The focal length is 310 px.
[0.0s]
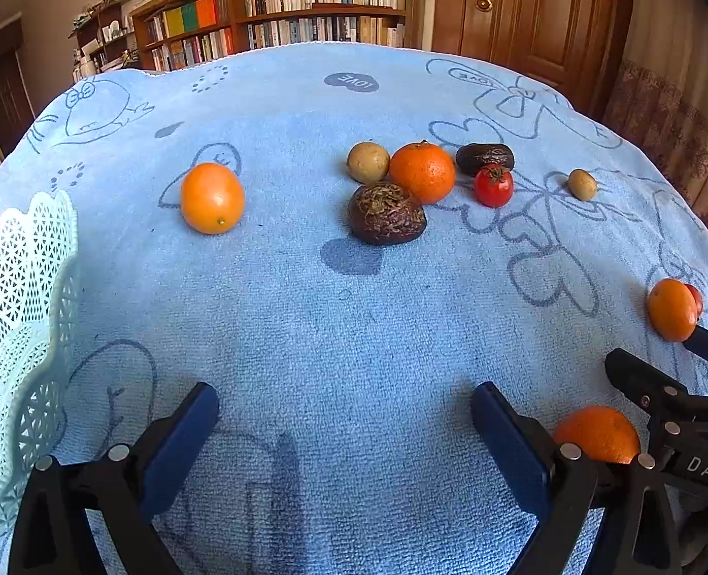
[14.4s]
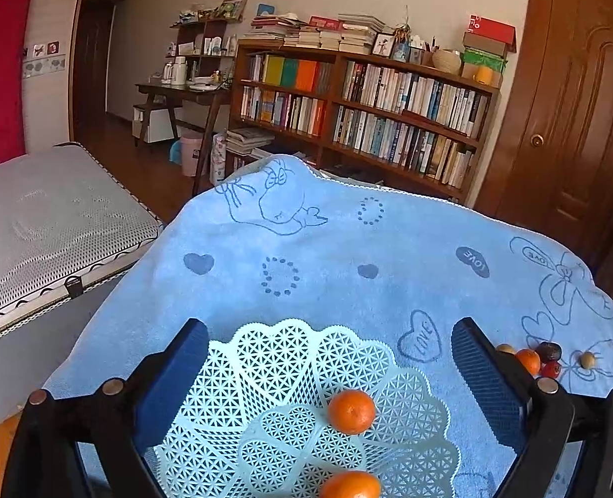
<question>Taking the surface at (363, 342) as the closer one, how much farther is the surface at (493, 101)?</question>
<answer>about 77.2 cm</answer>
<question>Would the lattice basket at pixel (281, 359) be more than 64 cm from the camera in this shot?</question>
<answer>no</answer>
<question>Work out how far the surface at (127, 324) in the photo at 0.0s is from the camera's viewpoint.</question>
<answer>about 12.1 cm</answer>
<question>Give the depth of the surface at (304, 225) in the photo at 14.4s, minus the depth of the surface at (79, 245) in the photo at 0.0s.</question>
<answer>34.7 cm</answer>
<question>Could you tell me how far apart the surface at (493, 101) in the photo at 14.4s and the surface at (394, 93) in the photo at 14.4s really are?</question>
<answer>about 50.5 cm</answer>
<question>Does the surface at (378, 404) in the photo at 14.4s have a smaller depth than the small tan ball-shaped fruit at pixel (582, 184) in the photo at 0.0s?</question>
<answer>no</answer>
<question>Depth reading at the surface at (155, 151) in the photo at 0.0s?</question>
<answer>about 21.9 cm</answer>
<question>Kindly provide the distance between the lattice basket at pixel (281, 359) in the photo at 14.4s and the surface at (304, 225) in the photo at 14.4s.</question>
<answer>about 27.3 cm</answer>
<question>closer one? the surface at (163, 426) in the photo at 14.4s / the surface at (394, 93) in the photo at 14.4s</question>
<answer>the surface at (163, 426) in the photo at 14.4s</answer>
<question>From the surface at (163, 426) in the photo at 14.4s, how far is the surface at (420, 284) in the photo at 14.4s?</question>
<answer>about 39.3 cm</answer>
